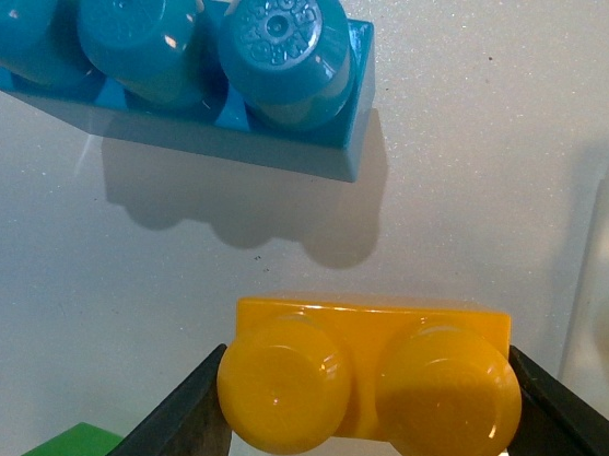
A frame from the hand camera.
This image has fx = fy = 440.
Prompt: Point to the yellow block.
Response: (x=370, y=329)

